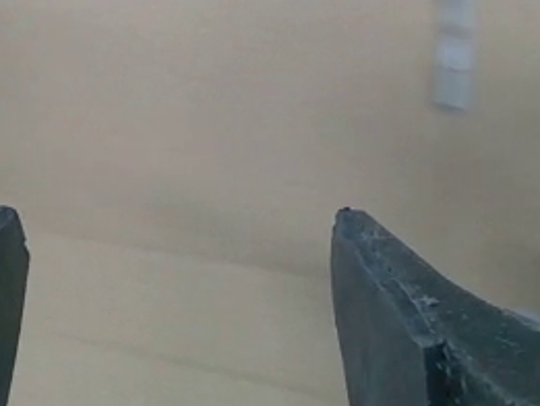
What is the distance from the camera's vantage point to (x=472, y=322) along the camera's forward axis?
98 mm

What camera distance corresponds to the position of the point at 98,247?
250 millimetres

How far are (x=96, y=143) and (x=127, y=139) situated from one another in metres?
0.011

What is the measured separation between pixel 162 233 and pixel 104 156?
0.028 meters

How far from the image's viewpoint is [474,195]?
20.6cm

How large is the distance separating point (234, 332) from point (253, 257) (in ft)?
0.065

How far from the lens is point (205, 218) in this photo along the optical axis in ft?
0.773

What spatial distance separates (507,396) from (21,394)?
0.214 metres

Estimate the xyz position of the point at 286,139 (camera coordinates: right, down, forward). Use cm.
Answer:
(0.4, -1.6, 22.4)

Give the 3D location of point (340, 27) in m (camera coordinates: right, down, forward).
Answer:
(0.017, -0.043, 0.217)

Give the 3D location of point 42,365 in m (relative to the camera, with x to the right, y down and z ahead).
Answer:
(-0.066, 0.046, 0.260)

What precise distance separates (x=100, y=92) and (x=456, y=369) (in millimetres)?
182

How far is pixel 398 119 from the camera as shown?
0.212 metres

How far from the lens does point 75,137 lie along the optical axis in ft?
0.827

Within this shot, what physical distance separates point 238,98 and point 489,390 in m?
0.160

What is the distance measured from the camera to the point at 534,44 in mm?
198

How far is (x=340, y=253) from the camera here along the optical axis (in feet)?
0.462

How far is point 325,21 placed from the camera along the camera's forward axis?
219mm
